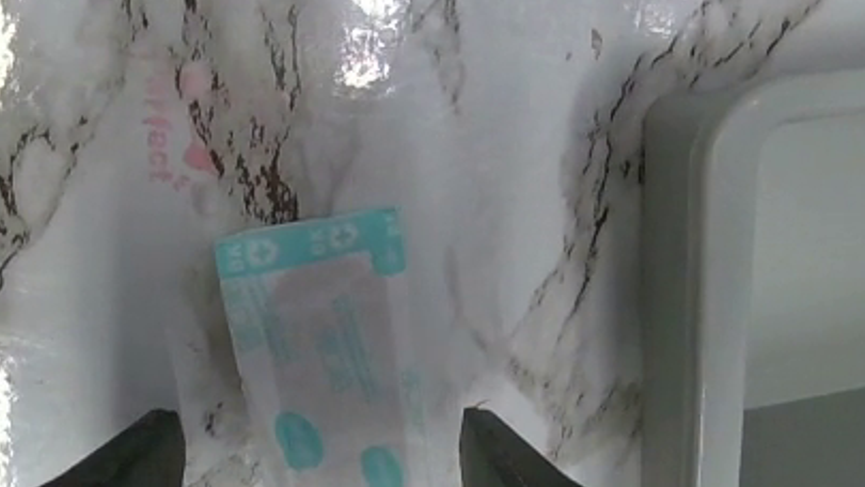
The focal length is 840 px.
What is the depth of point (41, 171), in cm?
13.4
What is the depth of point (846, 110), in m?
0.115
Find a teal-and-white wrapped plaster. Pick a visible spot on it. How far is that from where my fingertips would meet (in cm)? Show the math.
Where the fingertips would meet: at (321, 428), depth ≈ 14.9 cm
Teal-and-white wrapped plaster: at (312, 355), depth ≈ 14.9 cm
Forward = object depth - fingertip depth = 14.9 - 14.9 = 0.0 cm
Right of the fingertips ≈ -0.2 cm
Down from the fingertips ≈ -1.3 cm
Total distance = √(forward² + right² + down²) = √(0.0² + (-0.2)² + (-1.3)²) = 1.3 cm
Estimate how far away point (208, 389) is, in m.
0.152
